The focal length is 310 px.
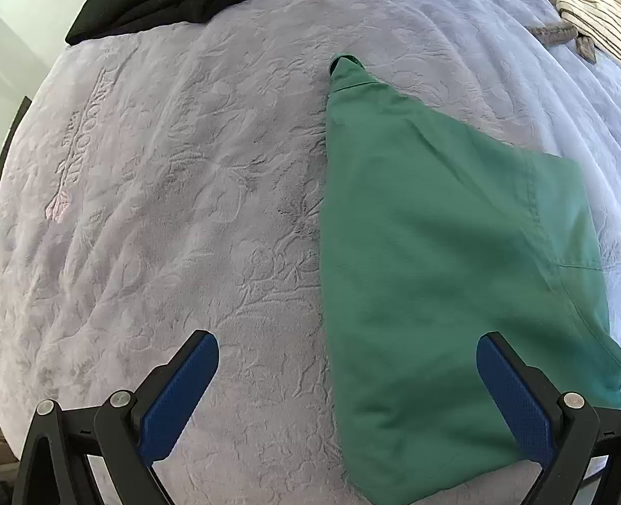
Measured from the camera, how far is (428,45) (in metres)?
0.329

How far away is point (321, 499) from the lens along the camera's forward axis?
0.202 meters

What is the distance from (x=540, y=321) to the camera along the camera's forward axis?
196mm

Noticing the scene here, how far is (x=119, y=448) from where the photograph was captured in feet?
0.167

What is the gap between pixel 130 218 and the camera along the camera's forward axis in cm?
28.9

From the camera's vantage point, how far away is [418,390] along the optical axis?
188 millimetres

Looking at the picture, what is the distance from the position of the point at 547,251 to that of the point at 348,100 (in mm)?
243

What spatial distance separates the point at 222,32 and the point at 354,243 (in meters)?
0.389

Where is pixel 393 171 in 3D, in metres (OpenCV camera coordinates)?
(0.069, -0.067, 0.247)

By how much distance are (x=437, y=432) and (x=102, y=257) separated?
1.137 ft

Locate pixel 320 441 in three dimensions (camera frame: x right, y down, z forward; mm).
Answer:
(4, 153, 219)

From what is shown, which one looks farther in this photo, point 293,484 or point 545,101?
point 545,101

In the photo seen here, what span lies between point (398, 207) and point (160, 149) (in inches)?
10.84

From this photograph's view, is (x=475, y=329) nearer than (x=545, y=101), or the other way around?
(x=475, y=329)

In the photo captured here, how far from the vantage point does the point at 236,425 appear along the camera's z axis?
0.226 meters

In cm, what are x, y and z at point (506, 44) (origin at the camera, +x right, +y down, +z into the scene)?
(28.6, -31.3, 31.8)

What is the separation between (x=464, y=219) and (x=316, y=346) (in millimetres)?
155

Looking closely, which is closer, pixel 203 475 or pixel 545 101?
pixel 203 475

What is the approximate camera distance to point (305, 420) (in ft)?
0.737

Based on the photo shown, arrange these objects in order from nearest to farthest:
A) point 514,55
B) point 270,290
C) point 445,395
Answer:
point 445,395 < point 270,290 < point 514,55

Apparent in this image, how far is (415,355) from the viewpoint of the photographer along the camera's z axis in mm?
196

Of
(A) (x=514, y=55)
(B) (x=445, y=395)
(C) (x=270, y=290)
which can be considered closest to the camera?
(B) (x=445, y=395)

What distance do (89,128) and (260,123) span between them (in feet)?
0.986
